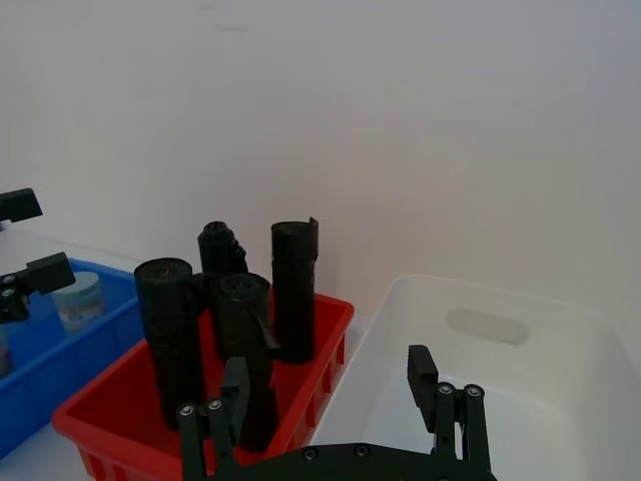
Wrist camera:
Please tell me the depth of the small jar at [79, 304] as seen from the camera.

439 millimeters

